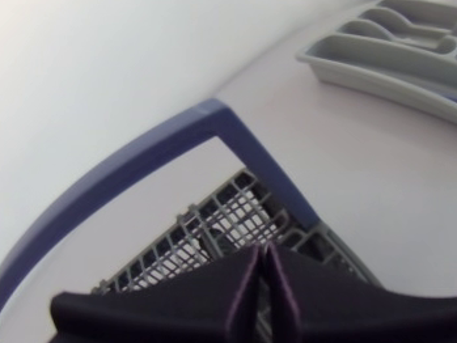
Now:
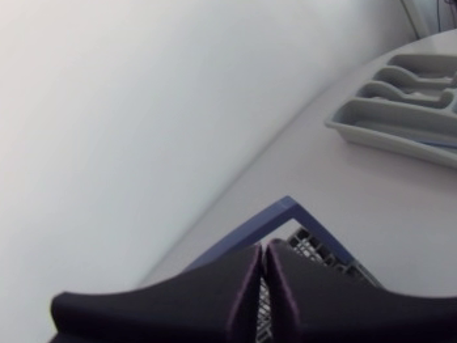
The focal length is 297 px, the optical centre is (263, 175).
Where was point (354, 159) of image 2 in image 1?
[329, 100]
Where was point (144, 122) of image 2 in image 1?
[88, 44]
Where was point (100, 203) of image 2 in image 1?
[31, 138]
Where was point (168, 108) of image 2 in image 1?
[117, 29]
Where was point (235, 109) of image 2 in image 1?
[194, 37]
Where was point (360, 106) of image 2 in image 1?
[341, 43]
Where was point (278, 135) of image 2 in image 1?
[241, 72]
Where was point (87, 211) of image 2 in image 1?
[16, 147]
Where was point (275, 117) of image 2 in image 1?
[240, 51]
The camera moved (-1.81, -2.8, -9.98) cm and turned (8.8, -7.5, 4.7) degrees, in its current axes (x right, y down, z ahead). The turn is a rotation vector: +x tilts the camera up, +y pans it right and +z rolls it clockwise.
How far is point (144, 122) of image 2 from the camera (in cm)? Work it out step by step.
In image 1: (88, 44)
Lens distortion: too large to triangulate
Estimated depth ~ 62.7 cm
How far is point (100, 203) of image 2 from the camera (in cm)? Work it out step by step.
In image 1: (31, 138)
Lens distortion: too large to triangulate
Estimated depth ~ 59.8 cm
